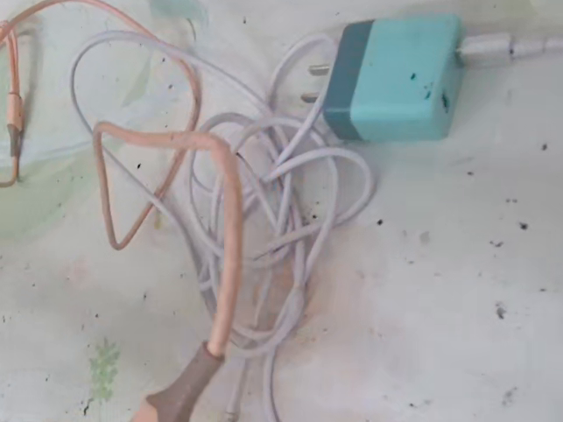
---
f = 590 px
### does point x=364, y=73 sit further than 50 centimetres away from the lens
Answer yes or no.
no

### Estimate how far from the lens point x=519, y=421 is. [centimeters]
about 23.4 centimetres

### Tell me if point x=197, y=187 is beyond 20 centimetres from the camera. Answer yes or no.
yes

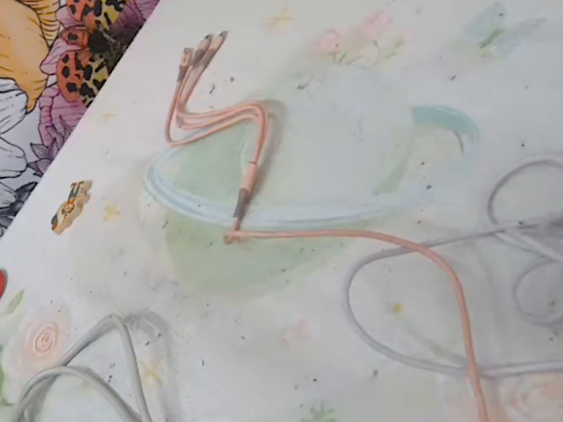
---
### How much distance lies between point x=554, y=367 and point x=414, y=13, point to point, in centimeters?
about 27.9 centimetres

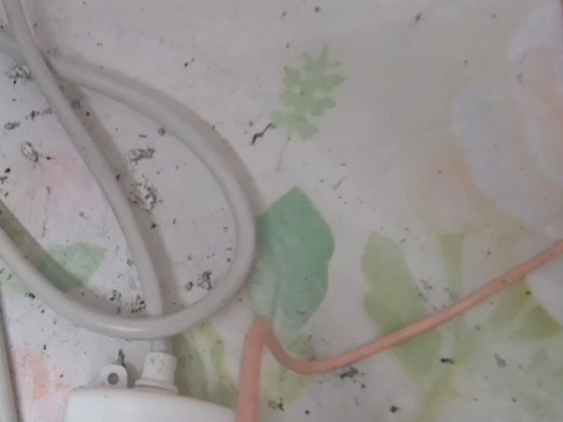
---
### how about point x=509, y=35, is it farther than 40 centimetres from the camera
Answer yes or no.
no

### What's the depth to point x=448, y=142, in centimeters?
about 23.5 centimetres

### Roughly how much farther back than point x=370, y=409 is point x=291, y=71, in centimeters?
about 4.1 centimetres

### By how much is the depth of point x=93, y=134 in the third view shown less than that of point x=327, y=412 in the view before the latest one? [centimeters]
13.2 centimetres

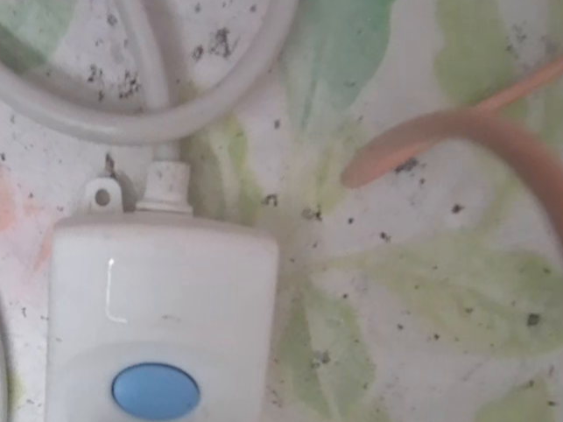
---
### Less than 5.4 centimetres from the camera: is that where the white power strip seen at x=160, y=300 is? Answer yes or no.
no

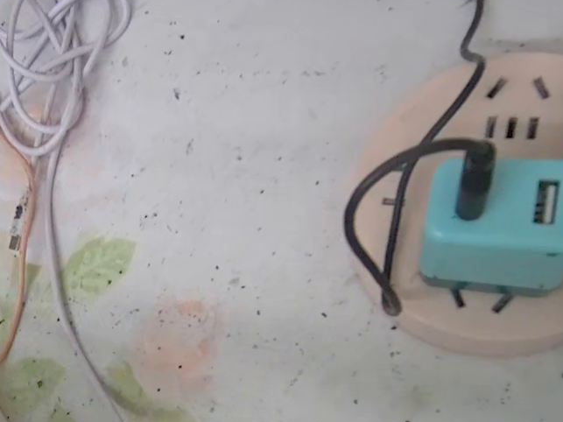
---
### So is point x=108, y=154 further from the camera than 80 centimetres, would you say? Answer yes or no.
no

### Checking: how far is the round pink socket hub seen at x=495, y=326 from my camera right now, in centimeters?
about 22.9 centimetres

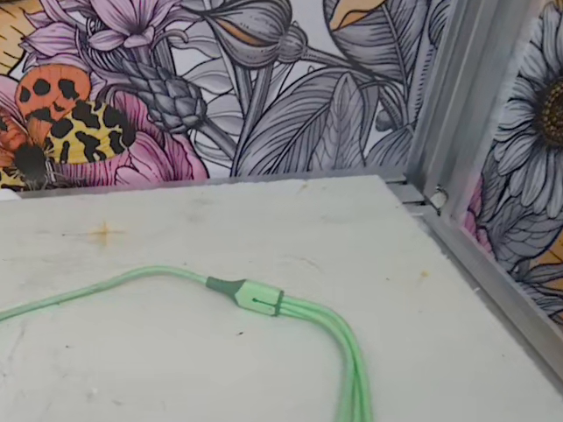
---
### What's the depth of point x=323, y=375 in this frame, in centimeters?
about 29.2 centimetres

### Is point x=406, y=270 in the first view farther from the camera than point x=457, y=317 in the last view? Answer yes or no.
no

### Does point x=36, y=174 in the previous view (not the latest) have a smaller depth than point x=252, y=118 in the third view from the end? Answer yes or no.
no

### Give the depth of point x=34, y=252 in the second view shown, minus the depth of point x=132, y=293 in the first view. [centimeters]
25.6 centimetres

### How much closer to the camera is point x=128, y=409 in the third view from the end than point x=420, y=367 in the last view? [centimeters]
18.2 centimetres

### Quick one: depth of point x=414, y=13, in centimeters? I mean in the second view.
about 51.1 centimetres

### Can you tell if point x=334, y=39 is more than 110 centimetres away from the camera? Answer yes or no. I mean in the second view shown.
no

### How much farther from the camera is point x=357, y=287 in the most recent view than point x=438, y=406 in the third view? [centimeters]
15.4 centimetres

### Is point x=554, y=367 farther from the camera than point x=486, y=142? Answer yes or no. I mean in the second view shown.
no

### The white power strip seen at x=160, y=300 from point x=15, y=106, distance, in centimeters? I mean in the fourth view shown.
about 6.1 centimetres

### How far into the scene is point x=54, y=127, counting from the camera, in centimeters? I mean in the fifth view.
about 32.6 centimetres

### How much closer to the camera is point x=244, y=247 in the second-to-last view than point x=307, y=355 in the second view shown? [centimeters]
9.5 centimetres

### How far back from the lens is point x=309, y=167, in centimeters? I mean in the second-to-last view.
about 29.3 centimetres

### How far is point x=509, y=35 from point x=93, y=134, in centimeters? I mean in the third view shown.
about 15.0 centimetres

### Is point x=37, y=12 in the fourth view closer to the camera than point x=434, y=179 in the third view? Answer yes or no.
yes

